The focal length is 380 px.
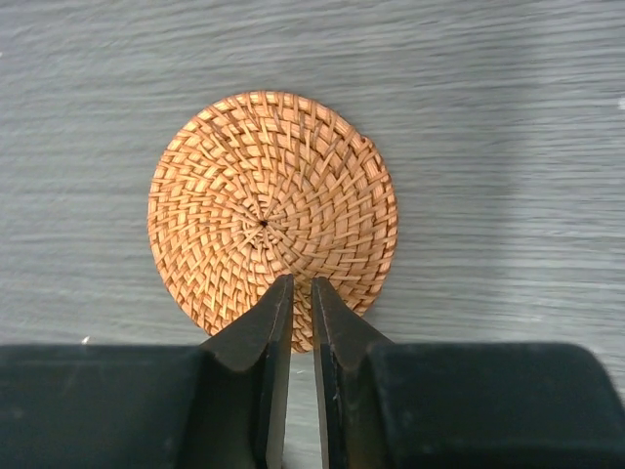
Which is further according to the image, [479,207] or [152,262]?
[152,262]

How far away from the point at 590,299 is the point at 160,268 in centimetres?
16.1

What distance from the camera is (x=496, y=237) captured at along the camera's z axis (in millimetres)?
134

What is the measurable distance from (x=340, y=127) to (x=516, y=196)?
6.6 centimetres

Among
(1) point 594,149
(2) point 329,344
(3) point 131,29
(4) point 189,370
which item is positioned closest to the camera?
(4) point 189,370

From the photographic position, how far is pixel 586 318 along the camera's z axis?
131 millimetres

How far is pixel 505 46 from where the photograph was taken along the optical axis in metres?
0.126

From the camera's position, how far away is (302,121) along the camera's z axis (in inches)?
5.53

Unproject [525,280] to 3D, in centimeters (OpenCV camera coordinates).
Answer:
(7.7, 1.5, 13.4)

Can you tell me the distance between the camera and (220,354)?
75 mm

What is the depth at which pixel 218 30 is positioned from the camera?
0.487 feet

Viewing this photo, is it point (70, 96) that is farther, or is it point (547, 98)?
point (70, 96)

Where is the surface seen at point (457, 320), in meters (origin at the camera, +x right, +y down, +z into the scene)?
(0.056, 0.030, 0.141)

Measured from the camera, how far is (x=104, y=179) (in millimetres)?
170

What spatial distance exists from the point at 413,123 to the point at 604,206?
6.8 cm

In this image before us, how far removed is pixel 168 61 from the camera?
155mm

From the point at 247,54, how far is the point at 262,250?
7.6 cm

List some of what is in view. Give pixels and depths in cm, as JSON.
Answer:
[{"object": "darker woven coaster", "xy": [271, 209], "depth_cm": 14.8}]
